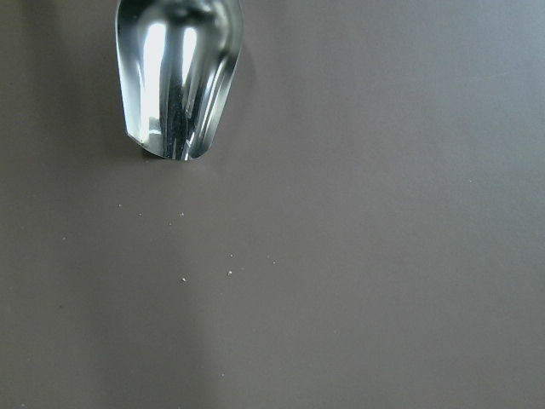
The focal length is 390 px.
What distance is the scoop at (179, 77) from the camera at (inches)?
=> The scoop at (179, 77) sits about 12.3 inches away.
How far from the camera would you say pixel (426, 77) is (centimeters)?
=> The camera is 34.0 centimeters from pixel (426, 77).
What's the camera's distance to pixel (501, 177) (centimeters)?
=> I'd estimate 34.1 centimeters.
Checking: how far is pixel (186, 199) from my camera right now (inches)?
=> Maybe 13.2 inches.
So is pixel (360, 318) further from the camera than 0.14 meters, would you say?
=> Yep.
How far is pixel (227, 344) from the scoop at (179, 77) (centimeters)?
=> I'd say 22.4 centimeters.
